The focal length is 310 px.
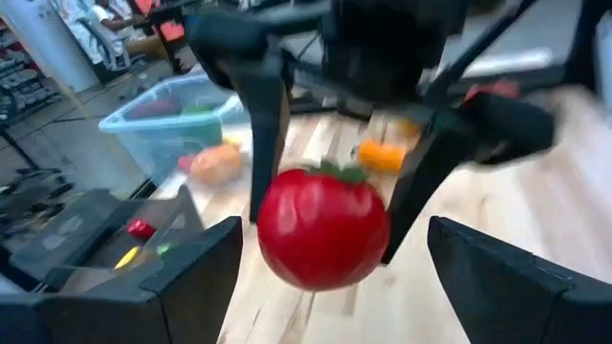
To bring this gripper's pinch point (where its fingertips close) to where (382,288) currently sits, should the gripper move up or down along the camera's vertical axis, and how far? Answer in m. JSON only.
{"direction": "down", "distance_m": 0.095}

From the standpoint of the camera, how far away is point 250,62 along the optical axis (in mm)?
151

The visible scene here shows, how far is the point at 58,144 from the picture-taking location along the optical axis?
11.799 feet

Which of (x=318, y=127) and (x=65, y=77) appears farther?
(x=65, y=77)

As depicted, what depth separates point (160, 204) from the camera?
1.456 ft

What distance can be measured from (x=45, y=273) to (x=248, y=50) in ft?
1.408

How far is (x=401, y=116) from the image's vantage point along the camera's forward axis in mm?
167

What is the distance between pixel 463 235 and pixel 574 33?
1.938ft

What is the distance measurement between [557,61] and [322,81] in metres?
0.620

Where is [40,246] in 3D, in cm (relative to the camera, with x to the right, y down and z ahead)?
(-34.9, 9.3, 39.9)

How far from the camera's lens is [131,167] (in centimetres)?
269.8

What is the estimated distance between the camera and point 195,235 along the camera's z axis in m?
0.407

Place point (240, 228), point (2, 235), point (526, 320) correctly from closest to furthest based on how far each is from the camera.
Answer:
point (526, 320) → point (240, 228) → point (2, 235)

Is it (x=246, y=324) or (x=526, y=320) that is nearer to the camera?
(x=526, y=320)

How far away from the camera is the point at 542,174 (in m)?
0.379

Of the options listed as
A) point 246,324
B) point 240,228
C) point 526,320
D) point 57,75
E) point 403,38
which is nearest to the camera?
point 526,320

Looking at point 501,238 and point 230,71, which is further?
point 501,238

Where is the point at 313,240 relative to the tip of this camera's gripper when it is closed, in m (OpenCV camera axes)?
(-0.008, 0.008, 0.021)

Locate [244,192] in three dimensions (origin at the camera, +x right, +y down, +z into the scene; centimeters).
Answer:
(-10.4, 2.9, 50.3)

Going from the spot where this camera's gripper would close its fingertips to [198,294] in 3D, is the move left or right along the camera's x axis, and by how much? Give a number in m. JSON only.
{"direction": "left", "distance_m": 0.037}

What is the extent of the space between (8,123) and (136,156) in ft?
14.885

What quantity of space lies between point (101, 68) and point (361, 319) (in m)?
6.108

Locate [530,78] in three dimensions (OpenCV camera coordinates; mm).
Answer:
(392, -170, 543)

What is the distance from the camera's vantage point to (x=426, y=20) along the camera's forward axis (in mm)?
125

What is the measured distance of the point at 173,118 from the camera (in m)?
0.423

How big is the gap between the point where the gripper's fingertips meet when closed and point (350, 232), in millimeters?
24

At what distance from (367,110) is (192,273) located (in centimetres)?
12.9
